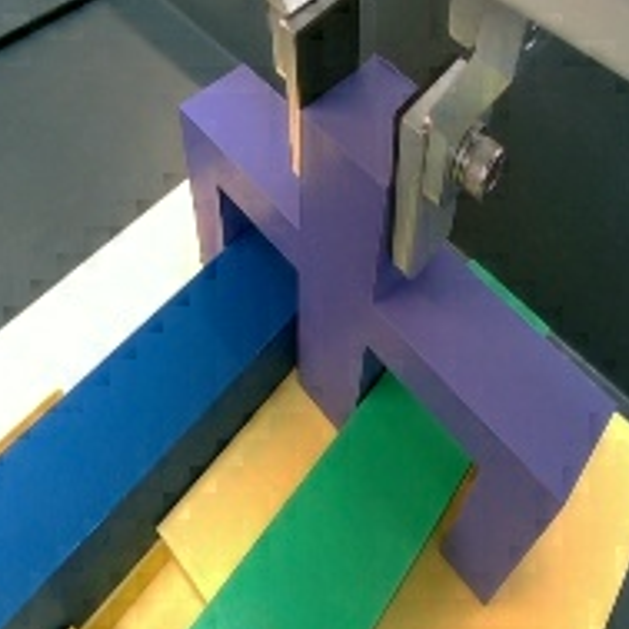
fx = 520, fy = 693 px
The extra depth of point 560,41 over point 194,490 is 54 mm.
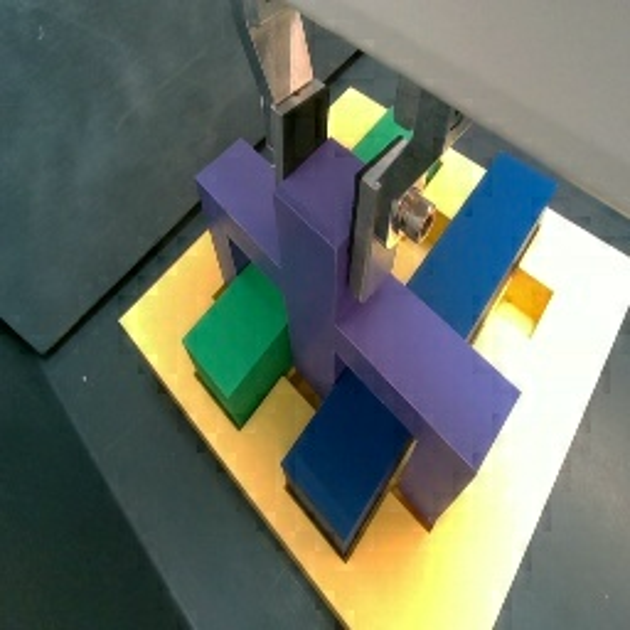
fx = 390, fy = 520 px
The extra depth of point 89,328 over point 254,313 is 112 mm.
